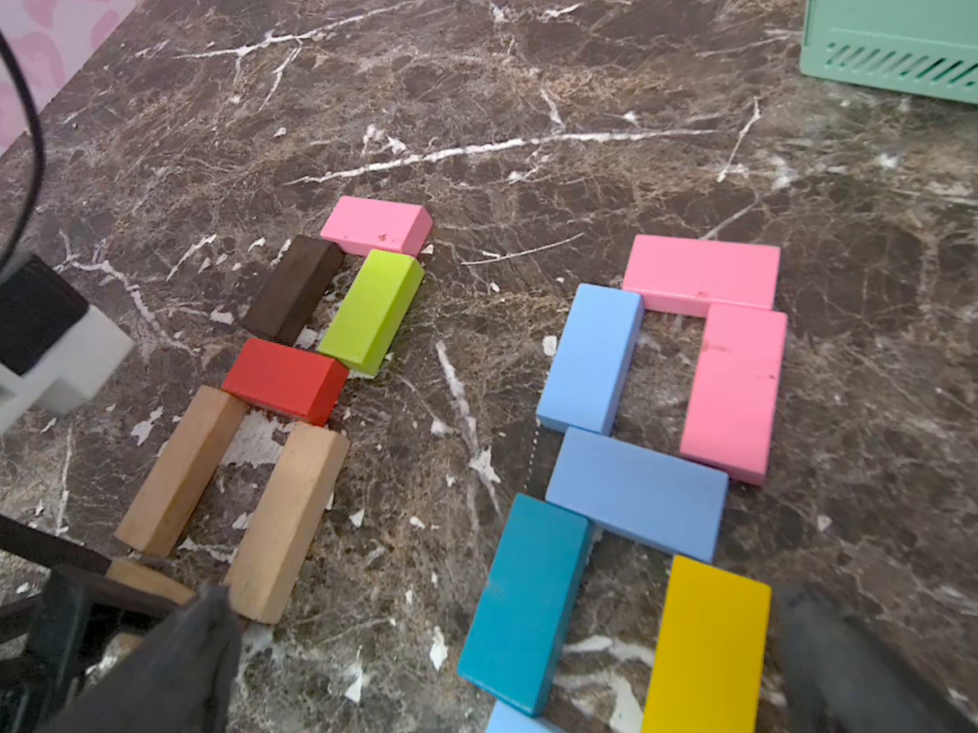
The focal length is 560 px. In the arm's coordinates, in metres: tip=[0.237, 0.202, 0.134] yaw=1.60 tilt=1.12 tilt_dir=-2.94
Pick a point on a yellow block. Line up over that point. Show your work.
Yellow block: at (698, 732)
Going straight down, the gripper lands at: (624, 678)
Error right in the image ≈ 0.022 m
Error up in the image ≈ -0.014 m
Image right, in the arm's axes = (cos(yaw), sin(yaw)) = (cos(1.60), sin(1.60)) = (-0.029, 1.000)
Image up, in the arm's axes = (-sin(yaw), cos(yaw)) = (-1.000, -0.029)
Move = error right × image right + error up × image up = 0.022 × (-0.029, 1.000) + (-0.014) × (-1.000, -0.029) = (0.013, 0.022) m
Target = tip + move = (0.237, 0.202) + (0.013, 0.022) = (0.250, 0.224) m
Length of the move = √(0.013² + 0.022²) = 0.026 m
Lined up before moving (within 0.02 m)? 0.026 ≥ 0.02, so no
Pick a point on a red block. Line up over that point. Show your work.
Red block: at (284, 380)
Going straight down, the gripper lands at: (624, 678)
Error right in the image ≈ -0.154 m
Error up in the image ≈ 0.118 m
Image right, in the arm's axes = (cos(yaw), sin(yaw)) = (cos(1.60), sin(1.60)) = (-0.029, 1.000)
Image up, in the arm's axes = (-sin(yaw), cos(yaw)) = (-1.000, -0.029)
Move = error right × image right + error up × image up = -0.154 × (-0.029, 1.000) + 0.118 × (-1.000, -0.029) = (-0.114, -0.157) m
Target = tip + move = (0.237, 0.202) + (-0.114, -0.157) = (0.123, 0.045) m
Length of the move = √((-0.114)² + (-0.157)²) = 0.194 m
Lined up before moving (within 0.02 m)? 0.194 ≥ 0.02, so no
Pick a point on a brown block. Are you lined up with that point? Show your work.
Brown block: at (273, 551)
Going straight down, the gripper lands at: (624, 678)
Error right in the image ≈ -0.142 m
Error up in the image ≈ 0.042 m
Image right, in the arm's axes = (cos(yaw), sin(yaw)) = (cos(1.60), sin(1.60)) = (-0.029, 1.000)
Image up, in the arm's axes = (-sin(yaw), cos(yaw)) = (-1.000, -0.029)
Move = error right × image right + error up × image up = -0.142 × (-0.029, 1.000) + 0.042 × (-1.000, -0.029) = (-0.038, -0.143) m
Target = tip + move = (0.237, 0.202) + (-0.038, -0.143) = (0.199, 0.059) m
Length of the move = √((-0.038)² + (-0.143)²) = 0.148 m
Lined up (within 0.02 m)? 0.148 ≥ 0.02, so no
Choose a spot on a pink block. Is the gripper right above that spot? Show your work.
Pink block: at (725, 439)
Going straight down, the gripper lands at: (624, 678)
Error right in the image ≈ 0.046 m
Error up in the image ≈ 0.067 m
Image right, in the arm's axes = (cos(yaw), sin(yaw)) = (cos(1.60), sin(1.60)) = (-0.029, 1.000)
Image up, in the arm's axes = (-sin(yaw), cos(yaw)) = (-1.000, -0.029)
Move = error right × image right + error up × image up = 0.046 × (-0.029, 1.000) + 0.067 × (-1.000, -0.029) = (-0.068, 0.044) m
Target = tip + move = (0.237, 0.202) + (-0.068, 0.044) = (0.169, 0.246) m
Length of the move = √((-0.068)² + 0.044²) = 0.081 m
Lined up (within 0.02 m)? 0.081 ≥ 0.02, so no
